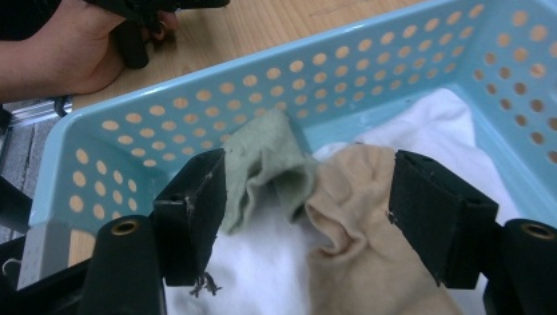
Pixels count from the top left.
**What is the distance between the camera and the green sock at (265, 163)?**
5.8 inches

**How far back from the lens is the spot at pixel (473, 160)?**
7.5 inches

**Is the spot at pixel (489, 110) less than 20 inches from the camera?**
yep

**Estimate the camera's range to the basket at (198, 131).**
8.0 inches

